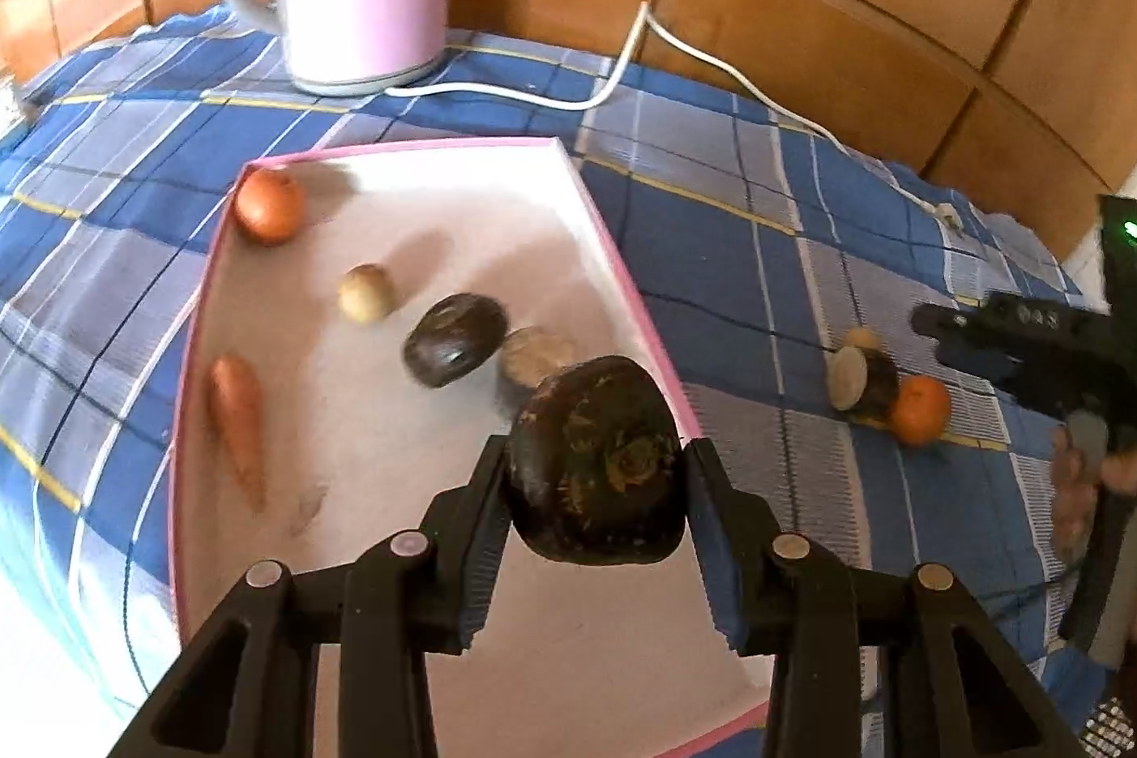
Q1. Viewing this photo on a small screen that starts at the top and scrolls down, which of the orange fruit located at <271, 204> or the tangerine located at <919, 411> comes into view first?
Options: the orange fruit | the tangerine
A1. the orange fruit

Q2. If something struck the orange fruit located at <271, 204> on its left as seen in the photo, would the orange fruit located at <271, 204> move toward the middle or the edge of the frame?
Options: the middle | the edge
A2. the middle

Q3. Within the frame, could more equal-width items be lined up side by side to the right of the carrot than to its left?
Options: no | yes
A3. yes

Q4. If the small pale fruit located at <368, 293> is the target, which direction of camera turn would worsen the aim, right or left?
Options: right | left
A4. right

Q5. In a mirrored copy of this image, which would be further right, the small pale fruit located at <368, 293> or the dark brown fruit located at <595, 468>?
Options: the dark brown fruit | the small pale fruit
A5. the small pale fruit

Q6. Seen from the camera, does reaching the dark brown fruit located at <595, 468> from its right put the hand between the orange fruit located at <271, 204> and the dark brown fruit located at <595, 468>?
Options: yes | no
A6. no

